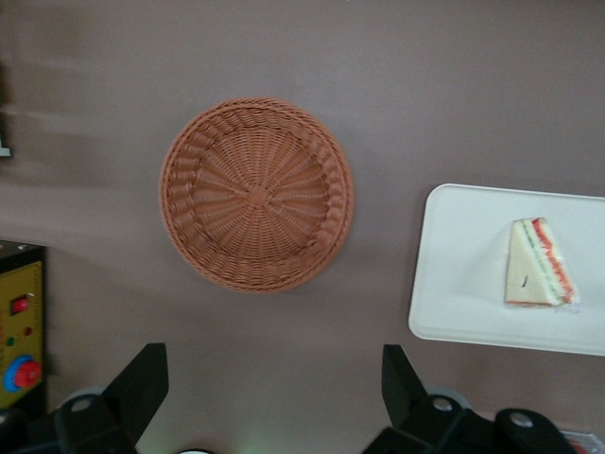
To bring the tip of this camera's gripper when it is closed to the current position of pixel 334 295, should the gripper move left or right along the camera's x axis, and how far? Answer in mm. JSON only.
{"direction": "right", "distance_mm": 62}

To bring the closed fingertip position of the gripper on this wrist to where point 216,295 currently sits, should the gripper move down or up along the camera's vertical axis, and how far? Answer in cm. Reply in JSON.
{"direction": "down", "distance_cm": 5.8}

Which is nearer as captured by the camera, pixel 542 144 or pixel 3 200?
pixel 542 144

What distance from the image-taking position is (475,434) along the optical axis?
3.86 inches

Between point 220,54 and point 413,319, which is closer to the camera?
point 220,54

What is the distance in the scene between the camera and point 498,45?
546 mm

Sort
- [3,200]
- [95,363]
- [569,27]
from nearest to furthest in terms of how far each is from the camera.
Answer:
[569,27] → [3,200] → [95,363]

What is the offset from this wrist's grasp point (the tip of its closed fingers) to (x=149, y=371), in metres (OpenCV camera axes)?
(-0.044, -0.002, -0.032)

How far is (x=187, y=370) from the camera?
665 millimetres

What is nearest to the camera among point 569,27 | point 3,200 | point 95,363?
point 569,27

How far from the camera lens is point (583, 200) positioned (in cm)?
58.1

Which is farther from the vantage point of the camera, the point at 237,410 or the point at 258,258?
the point at 237,410

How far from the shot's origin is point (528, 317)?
2.030ft

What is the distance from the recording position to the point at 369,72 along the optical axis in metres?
0.560

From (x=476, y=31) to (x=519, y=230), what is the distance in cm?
31.3

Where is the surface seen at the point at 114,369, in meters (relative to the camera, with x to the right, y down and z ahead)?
(-0.351, 0.253, 0.671)

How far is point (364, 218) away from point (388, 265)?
0.091 meters

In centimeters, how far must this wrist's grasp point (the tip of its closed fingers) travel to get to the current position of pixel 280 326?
49.3

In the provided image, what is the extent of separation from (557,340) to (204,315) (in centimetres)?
61.1

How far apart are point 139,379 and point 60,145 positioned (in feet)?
2.038

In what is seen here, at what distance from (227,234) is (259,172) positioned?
114 mm

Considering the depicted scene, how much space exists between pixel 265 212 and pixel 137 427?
18.94 inches

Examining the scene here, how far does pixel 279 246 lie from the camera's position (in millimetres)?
603

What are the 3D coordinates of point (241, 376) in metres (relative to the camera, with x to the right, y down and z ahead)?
(-0.115, 0.263, 0.663)

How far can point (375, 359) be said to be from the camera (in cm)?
64.6

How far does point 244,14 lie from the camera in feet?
1.813

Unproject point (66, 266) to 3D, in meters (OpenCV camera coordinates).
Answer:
(-0.418, 0.060, 0.638)
